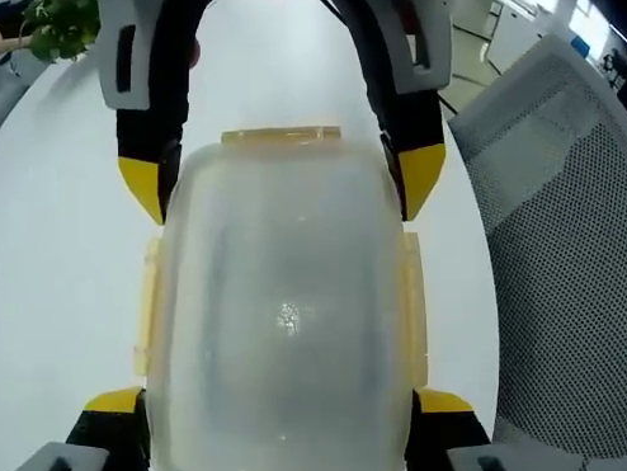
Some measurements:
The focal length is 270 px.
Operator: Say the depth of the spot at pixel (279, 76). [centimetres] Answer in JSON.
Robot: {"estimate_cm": 27.1}
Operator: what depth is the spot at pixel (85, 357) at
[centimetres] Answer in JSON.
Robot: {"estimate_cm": 14.6}
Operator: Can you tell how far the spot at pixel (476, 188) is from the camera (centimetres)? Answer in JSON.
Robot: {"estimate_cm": 24.2}
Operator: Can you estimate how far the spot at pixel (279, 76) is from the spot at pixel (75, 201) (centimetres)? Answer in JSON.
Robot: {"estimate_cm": 27.1}
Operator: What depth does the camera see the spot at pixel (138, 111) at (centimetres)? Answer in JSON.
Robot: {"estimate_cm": 8.0}
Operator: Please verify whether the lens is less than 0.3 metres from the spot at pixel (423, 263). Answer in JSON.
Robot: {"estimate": true}
